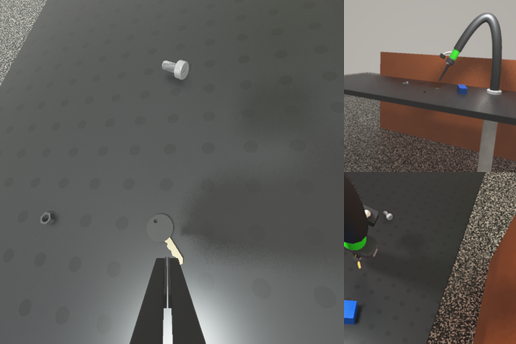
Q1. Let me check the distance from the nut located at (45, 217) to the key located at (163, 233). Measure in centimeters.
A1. 14 cm

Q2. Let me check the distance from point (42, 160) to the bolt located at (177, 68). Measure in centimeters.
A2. 22 cm

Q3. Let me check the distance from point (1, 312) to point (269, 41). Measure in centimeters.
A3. 45 cm

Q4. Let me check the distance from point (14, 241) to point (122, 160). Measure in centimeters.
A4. 16 cm

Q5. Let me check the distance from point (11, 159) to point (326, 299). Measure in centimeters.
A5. 39 cm

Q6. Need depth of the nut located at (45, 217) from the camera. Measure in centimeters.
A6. 23 cm

